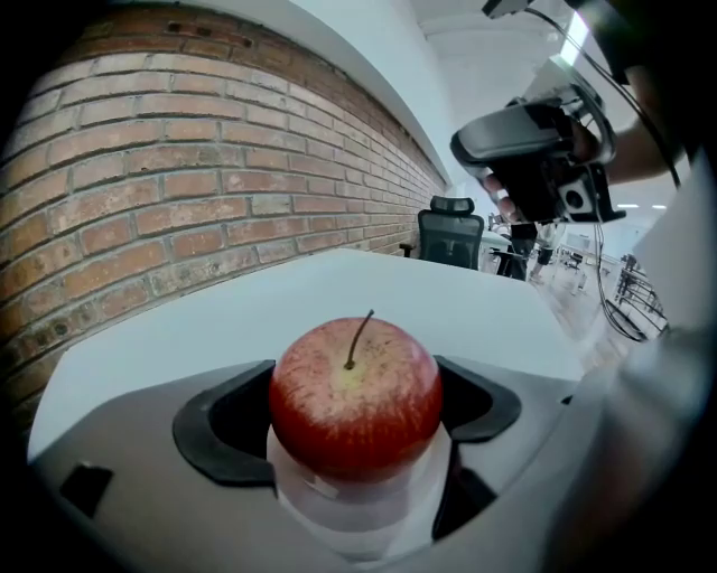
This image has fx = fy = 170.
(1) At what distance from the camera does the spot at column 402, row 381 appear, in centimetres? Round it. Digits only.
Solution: 7
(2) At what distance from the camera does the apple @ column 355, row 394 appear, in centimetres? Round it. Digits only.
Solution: 6
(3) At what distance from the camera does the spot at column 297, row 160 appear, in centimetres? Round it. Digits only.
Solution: 39
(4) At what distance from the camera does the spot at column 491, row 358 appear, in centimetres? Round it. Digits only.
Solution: 14
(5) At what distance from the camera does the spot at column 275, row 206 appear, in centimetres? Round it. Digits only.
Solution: 38
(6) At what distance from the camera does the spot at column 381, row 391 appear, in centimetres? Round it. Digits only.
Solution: 6
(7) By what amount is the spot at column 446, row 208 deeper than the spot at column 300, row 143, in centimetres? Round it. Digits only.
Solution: 80
